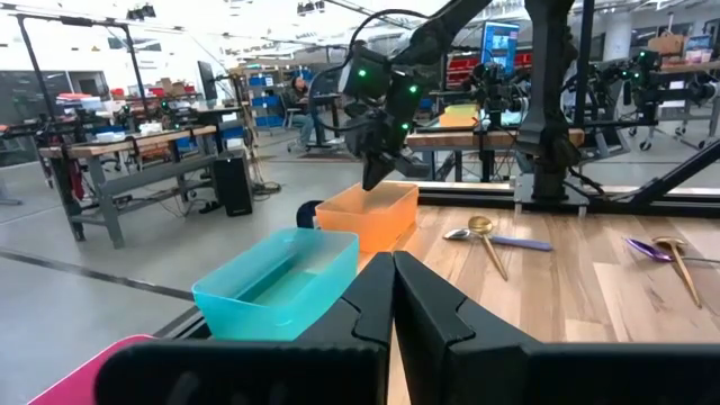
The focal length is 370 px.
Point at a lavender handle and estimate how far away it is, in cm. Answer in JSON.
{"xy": [525, 243], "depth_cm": 55.6}
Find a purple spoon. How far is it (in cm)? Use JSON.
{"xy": [654, 253], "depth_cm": 48.8}
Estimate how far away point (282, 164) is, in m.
5.397
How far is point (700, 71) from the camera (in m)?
1.301
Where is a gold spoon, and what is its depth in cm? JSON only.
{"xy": [478, 224], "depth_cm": 62.8}
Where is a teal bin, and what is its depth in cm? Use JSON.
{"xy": [243, 313], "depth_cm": 35.4}
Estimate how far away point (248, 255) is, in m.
0.459
